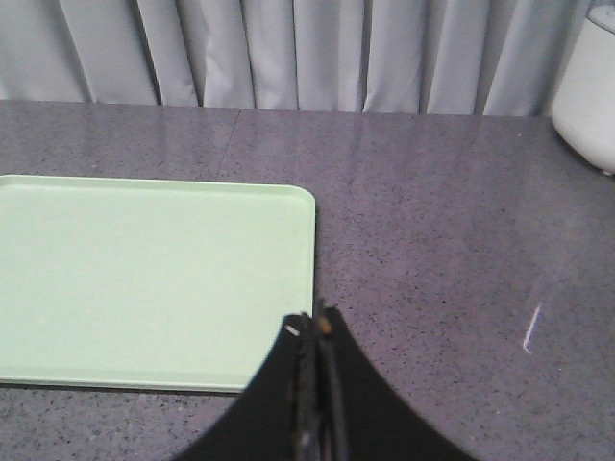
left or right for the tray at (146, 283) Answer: left
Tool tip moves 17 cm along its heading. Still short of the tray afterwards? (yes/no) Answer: yes
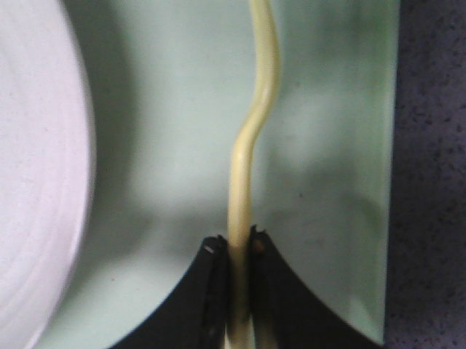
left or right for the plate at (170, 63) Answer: left
